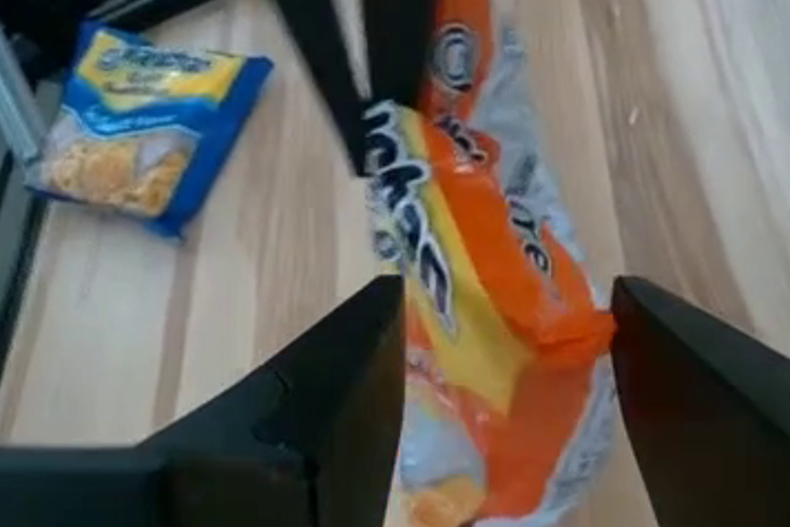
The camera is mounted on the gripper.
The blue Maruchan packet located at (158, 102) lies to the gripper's left.
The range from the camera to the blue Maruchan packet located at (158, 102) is 0.40 m.
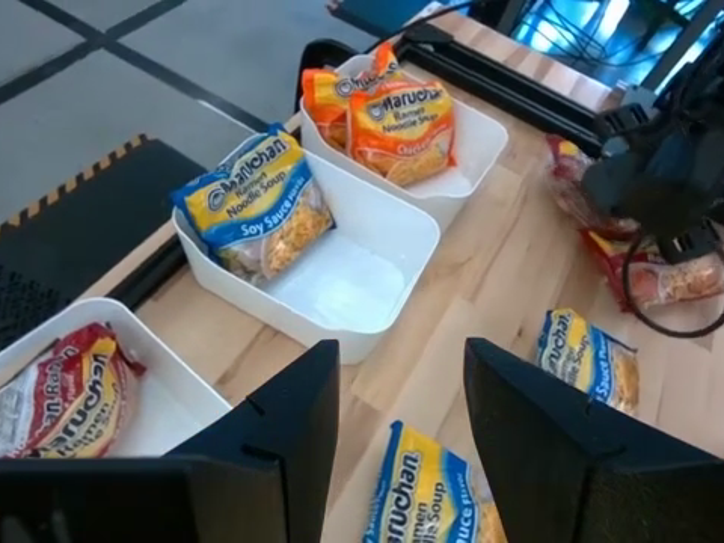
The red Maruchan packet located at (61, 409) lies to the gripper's left.
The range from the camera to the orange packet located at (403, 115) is 0.50 m.
